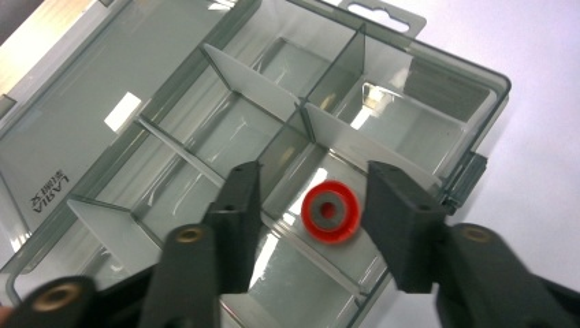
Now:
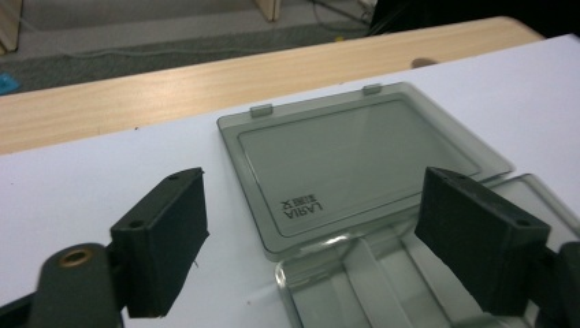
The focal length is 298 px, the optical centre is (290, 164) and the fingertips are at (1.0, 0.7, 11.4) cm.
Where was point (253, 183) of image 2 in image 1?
[9, 194]
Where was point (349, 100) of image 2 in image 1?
[92, 23]
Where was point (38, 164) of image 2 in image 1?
out of view
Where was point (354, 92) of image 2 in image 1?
[92, 7]
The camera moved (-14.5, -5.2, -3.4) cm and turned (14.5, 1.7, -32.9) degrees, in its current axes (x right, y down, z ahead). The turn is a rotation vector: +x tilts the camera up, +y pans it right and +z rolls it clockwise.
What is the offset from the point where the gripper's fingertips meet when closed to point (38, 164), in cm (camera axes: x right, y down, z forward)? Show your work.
In image 1: out of view, so can't triangulate
Estimated depth ≈ 22.6 cm
Right of the camera ≈ -19.3 cm
Down from the camera ≈ 0.0 cm
From the fingertips = (right, down, depth) - fingertips = (-19.3, 0.0, 22.6) - (1.0, 0.7, 11.4) = (-20.3, -0.7, 11.2) cm
Is that point where the fingertips would close? no
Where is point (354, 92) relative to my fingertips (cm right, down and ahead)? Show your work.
In image 1: (92, 7)
Lens distortion: small
Corrected for the turn = (92, 7) rotated by (-14.5, -1.7, 32.9) degrees = (191, 16)
Shift in x = 191 - 354 = -163 px
Pixels from centre = 191 - 290 = -99 px
Depth = (focal length · move right - pixels from centre · move ahead) / shift = (298 · (-14.5) - (-99) · (-3.4)) / (-163) = (-4321 - 336.6) / (-163) = -4657.6 / (-163) = 28.6 cm
Right of the camera = (x - centre x) · depth / focal length = (354 - 290) · 28.6 / 298 = 6.1 cm
Down from the camera = (y - centre y) · depth / focal length = (92 - 164) · 28.6 / 298 = -6.9 cm
From the fingertips = (right, down, depth) - fingertips = (6.1, -6.9, 28.6) - (1.0, 0.7, 11.4) = (5.1, -7.6, 17.2) cm
Is that point where the fingertips would close? no
